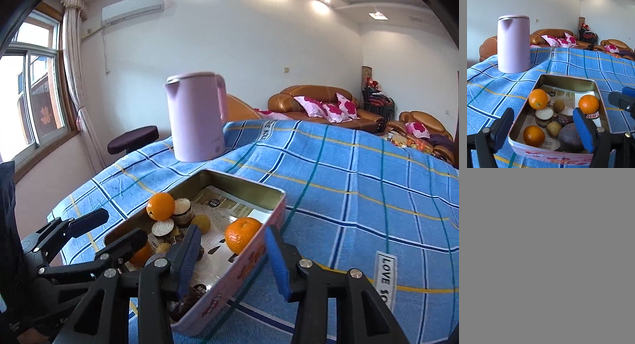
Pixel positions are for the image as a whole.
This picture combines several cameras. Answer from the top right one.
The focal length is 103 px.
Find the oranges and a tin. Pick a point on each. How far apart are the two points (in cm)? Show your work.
Oranges: pixel (538, 98), depth ~ 17.1 cm
Tin: pixel (563, 77), depth ~ 26.6 cm
Difference across the image ~ 7.4 cm
Depth difference = 26.6 - 17.1 = 9.5 cm
Distance = sqrt(difference across the image**2 + depth difference**2) = sqrt(7.4**2 + 9.5**2) = 12.0 cm
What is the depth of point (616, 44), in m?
2.845
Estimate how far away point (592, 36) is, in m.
3.291
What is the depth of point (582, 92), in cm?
27.3
